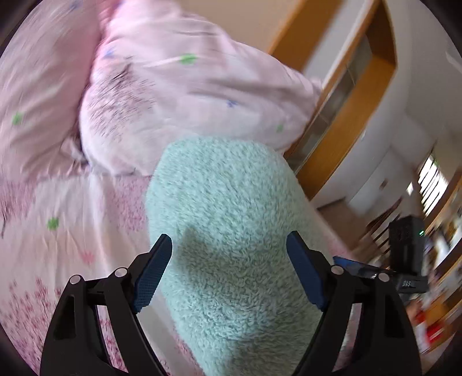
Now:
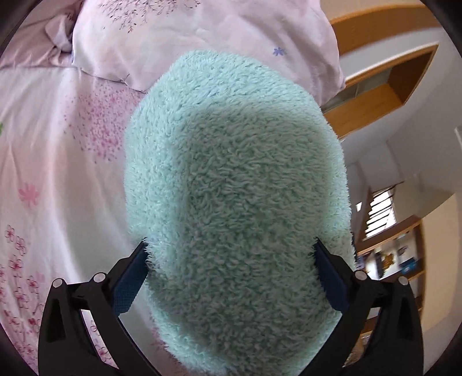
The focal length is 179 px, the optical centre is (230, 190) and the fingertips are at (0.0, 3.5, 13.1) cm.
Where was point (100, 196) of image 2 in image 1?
[135, 253]
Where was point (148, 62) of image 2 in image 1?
[144, 156]
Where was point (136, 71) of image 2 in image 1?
[139, 164]
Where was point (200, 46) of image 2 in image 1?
[172, 132]
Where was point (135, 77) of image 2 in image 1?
[141, 168]
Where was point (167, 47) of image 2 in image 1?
[151, 141]
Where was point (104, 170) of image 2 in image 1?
[135, 238]
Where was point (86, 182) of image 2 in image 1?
[124, 246]
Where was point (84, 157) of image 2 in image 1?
[120, 232]
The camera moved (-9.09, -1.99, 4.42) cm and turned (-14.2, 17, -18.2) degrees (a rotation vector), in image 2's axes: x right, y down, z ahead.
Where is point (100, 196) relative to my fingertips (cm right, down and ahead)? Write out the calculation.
Match in image 1: (135, 253)
Lens distortion: too large to triangulate
Estimated depth ≈ 13.5 cm
Right of the camera ≈ -12.1 cm
Down from the camera ≈ 0.5 cm
From the fingertips = (right, down, depth) - fingertips = (-12.1, 0.5, 13.5) - (0.0, 3.5, 13.1) = (-12.1, -3.0, 0.4) cm
Would the fingertips close on that exact spot? no
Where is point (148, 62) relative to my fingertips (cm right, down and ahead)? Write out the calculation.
Match in image 1: (144, 156)
Lens distortion: too large to triangulate
Estimated depth ≈ 16.3 cm
Right of the camera ≈ -10.1 cm
Down from the camera ≈ -15.9 cm
From the fingertips = (right, down, depth) - fingertips = (-10.1, -15.9, 16.3) - (0.0, 3.5, 13.1) = (-10.1, -19.4, 3.2) cm
Would the fingertips close on that exact spot? no
